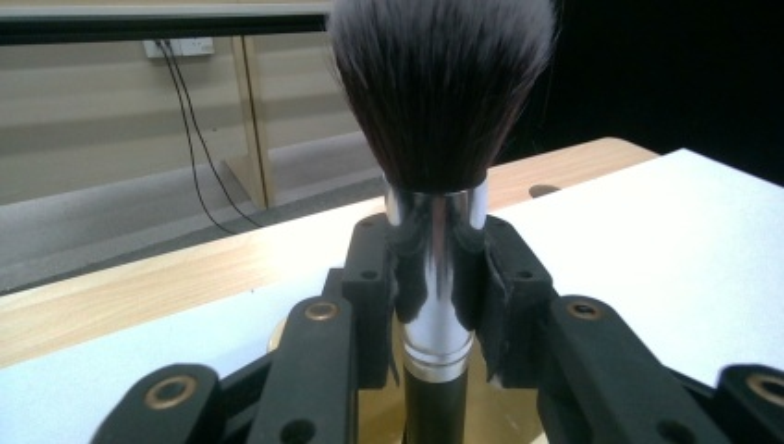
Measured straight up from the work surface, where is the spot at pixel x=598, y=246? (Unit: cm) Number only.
0.0
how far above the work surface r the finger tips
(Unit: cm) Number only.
15.1
